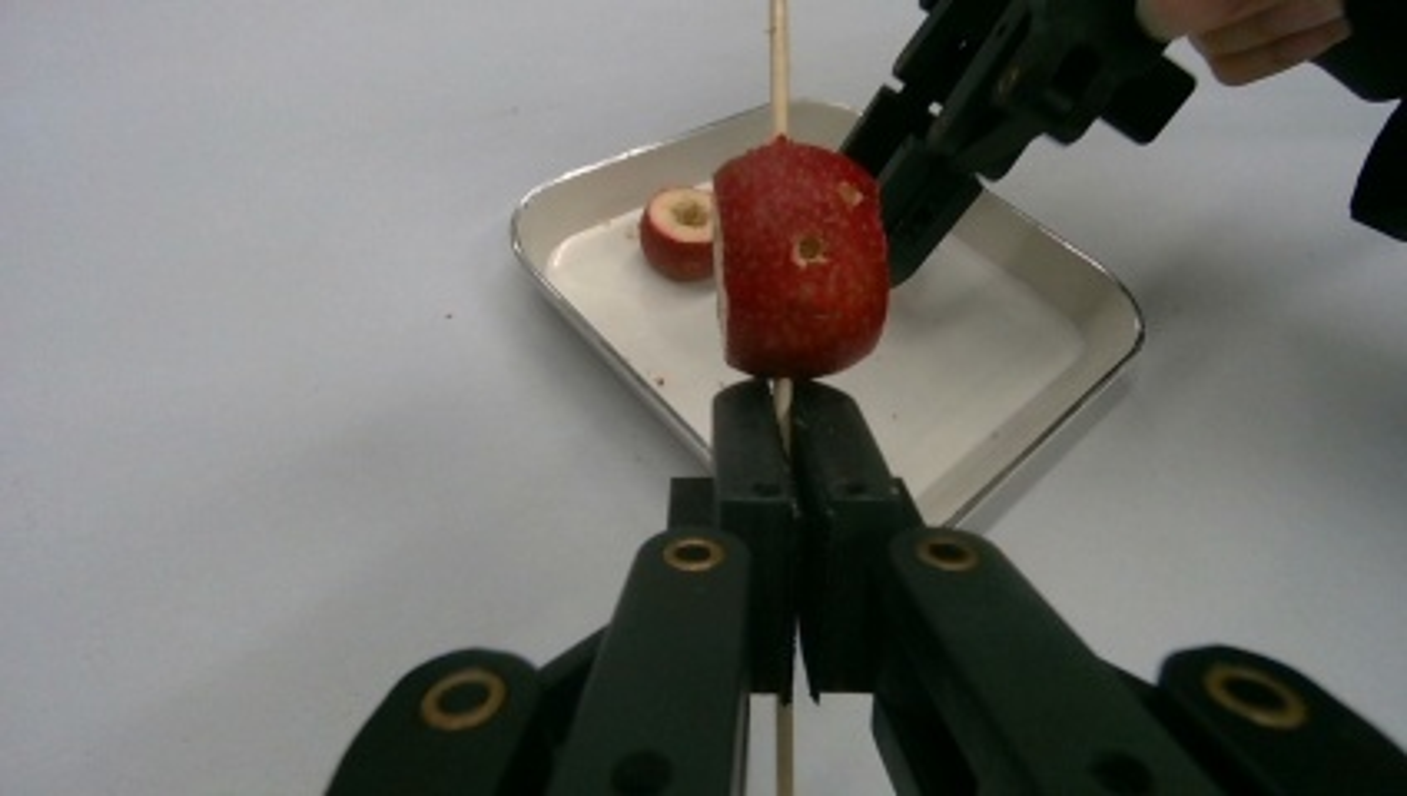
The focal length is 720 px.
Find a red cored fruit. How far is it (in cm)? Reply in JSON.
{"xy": [804, 247], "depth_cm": 8.8}
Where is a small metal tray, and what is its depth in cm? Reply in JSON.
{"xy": [1013, 333], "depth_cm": 22.6}
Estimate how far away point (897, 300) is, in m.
0.229
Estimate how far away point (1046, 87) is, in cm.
14.7
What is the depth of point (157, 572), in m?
0.149
